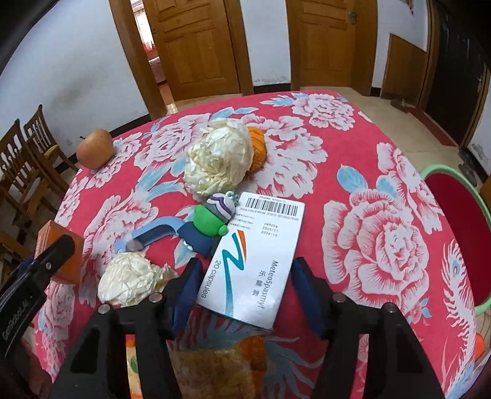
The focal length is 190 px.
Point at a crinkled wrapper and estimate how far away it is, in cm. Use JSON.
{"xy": [218, 161], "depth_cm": 13.0}
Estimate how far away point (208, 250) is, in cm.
12.3
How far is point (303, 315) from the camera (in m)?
0.105
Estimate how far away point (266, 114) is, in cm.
24.8
